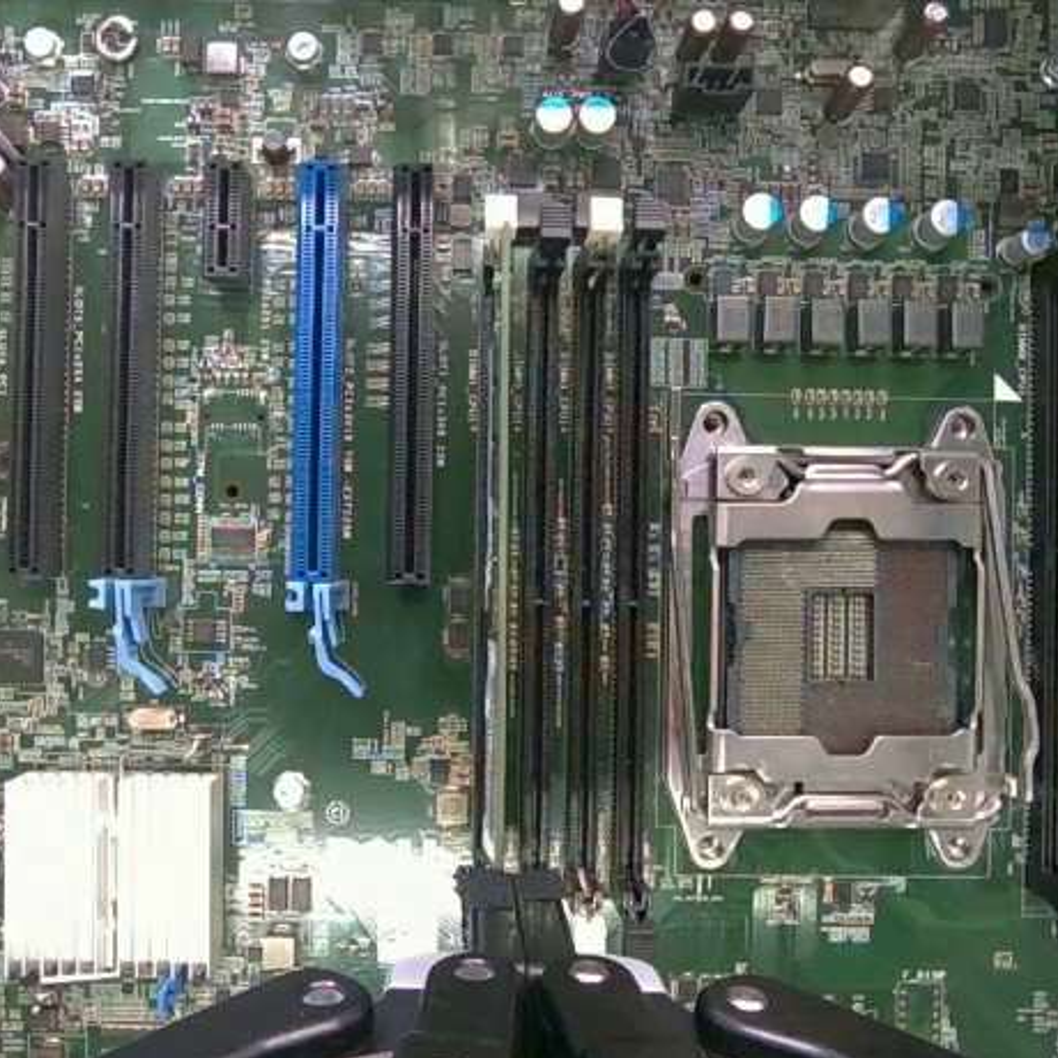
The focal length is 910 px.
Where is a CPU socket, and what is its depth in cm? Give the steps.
Location: (849, 677)
Endpoints: (851, 449), (851, 826)
Size in the image = 826 - 449 = 377 px
True size: about 8.4 cm
Distance from the camera = focal length * true size / size in the image = 910 * 8.4 / 377 = 20.3 cm
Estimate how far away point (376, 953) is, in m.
0.202
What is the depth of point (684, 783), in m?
0.201
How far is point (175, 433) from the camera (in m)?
0.203
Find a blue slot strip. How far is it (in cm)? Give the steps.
Location: (313, 585)
Endpoints: (303, 164), (326, 674)
Size in the image = sqrt((326 - 303)^2 + (674 - 164)^2) = 511 px
True size: about 11.0 cm
Distance from the camera = focal length * true size / size in the image = 910 * 11.0 / 511 = 19.6 cm
